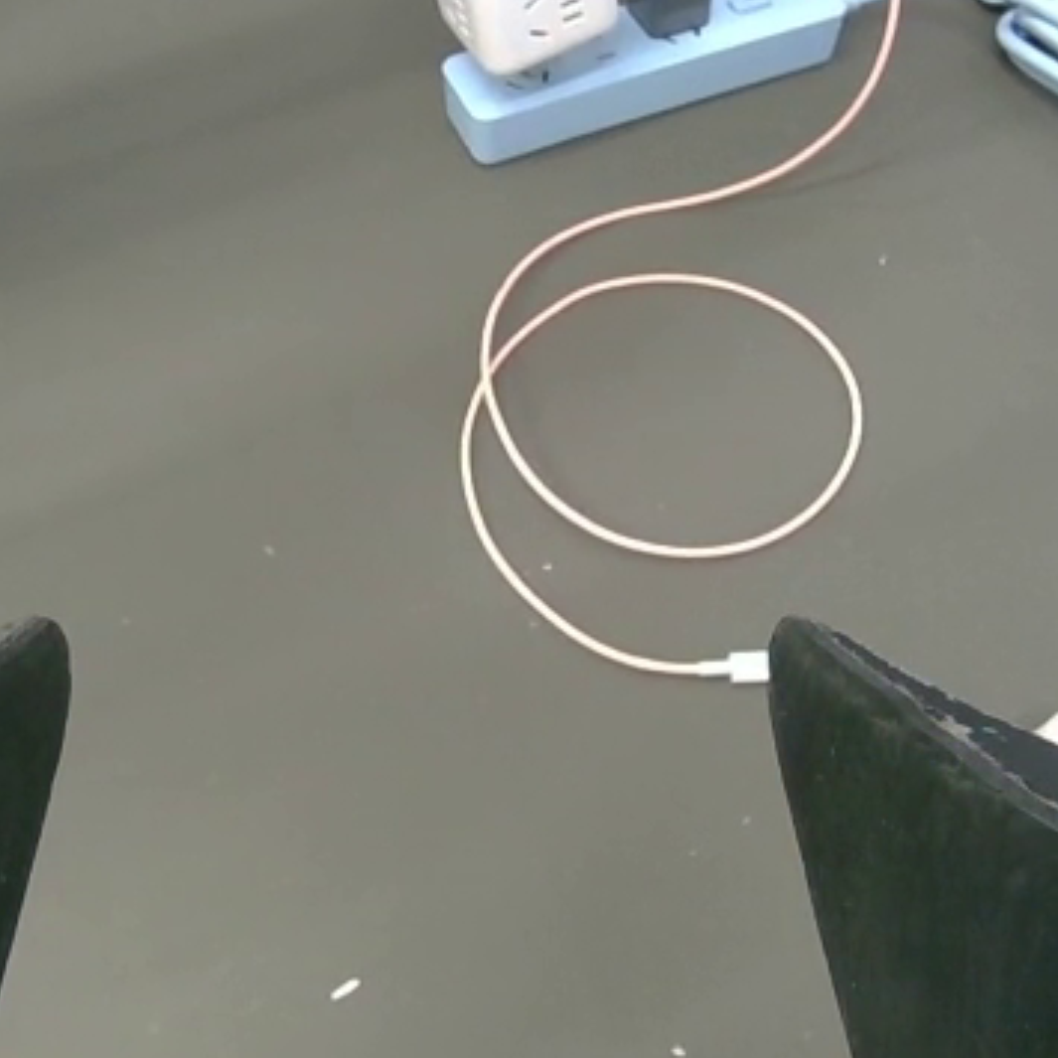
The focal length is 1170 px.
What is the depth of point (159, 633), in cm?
37.8
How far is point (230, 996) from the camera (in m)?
0.317
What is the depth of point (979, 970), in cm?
9.4
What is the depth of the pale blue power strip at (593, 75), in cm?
50.5
